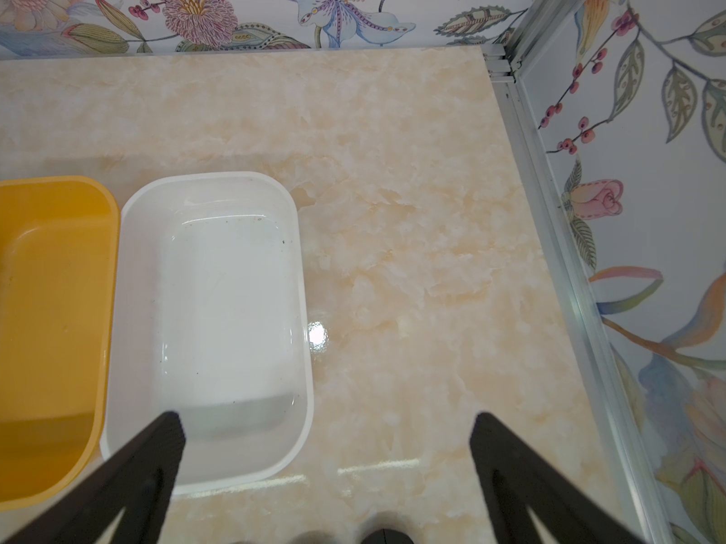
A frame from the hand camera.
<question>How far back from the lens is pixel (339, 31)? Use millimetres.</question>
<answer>About 425 mm</answer>
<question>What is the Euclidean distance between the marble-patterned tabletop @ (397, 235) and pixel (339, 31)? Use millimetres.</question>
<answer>About 297 mm</answer>
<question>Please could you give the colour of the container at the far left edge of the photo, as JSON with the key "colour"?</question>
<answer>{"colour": "yellow-orange"}</answer>
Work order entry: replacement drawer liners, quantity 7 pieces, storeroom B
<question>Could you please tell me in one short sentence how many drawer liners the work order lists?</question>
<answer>The work order lists 7 pieces.</answer>
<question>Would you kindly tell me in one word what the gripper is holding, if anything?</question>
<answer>Nothing</answer>
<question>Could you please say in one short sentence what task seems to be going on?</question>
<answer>No clear task is under way yet, as the gripper is open above a table with two empty trays.</answer>
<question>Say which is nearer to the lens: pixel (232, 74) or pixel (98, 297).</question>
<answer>Pixel (98, 297)</answer>
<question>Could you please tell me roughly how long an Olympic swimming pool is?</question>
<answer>50 metres</answer>
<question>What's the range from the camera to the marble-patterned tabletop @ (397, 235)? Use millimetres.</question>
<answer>About 367 mm</answer>
